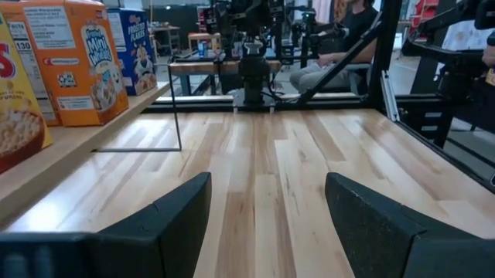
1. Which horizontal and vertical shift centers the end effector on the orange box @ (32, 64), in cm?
left 22.0; up 4.3
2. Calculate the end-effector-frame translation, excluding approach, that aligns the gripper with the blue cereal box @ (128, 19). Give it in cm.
left 18.3; up 9.7
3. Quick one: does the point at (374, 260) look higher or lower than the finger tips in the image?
lower
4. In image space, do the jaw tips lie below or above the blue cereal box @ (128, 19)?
below
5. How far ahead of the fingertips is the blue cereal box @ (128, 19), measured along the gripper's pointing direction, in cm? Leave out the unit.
29.3
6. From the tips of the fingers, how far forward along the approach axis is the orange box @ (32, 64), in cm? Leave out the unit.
15.2
